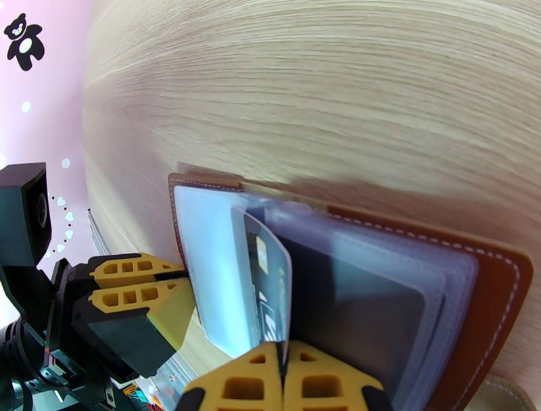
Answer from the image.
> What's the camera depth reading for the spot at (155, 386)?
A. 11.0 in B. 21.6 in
B
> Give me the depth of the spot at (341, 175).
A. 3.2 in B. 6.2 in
A
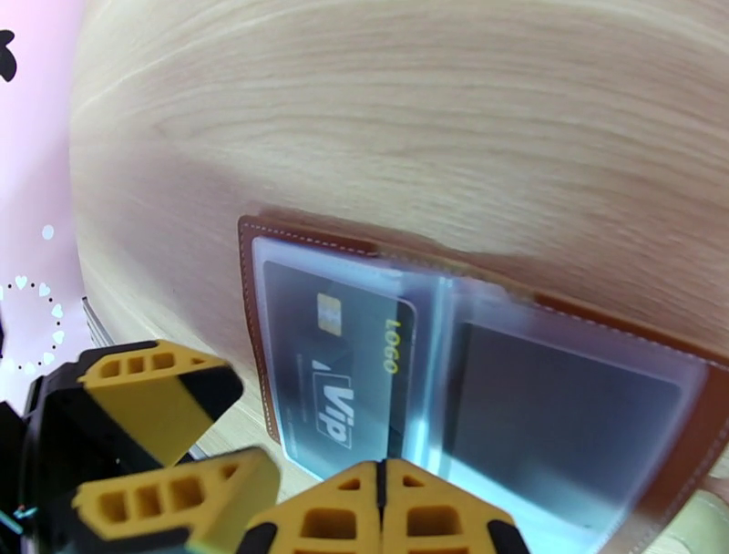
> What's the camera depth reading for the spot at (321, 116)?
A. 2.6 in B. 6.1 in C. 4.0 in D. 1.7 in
C
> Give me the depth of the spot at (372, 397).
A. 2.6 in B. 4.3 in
B
